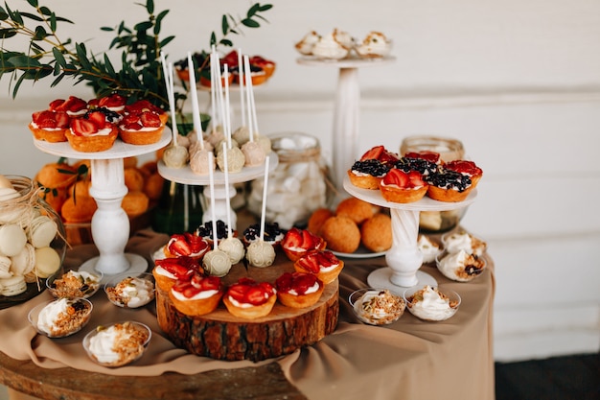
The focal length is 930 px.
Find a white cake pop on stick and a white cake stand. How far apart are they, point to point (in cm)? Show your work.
White cake pop on stick: pixel (215, 255), depth ~ 128.6 cm
White cake stand: pixel (108, 202), depth ~ 142.0 cm
Difference across the image ~ 19.0 cm
Depth difference = 142.0 - 128.6 = 13.4 cm
Distance = sqrt(difference across the image**2 + depth difference**2) = sqrt(19.0**2 + 13.4**2) = 23.2 cm
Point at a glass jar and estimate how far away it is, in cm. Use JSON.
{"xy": [293, 181], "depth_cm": 158.2}
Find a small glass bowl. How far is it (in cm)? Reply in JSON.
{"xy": [121, 345], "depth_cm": 120.8}
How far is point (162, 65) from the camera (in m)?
1.520
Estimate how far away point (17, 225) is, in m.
1.321
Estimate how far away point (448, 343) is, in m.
1.281
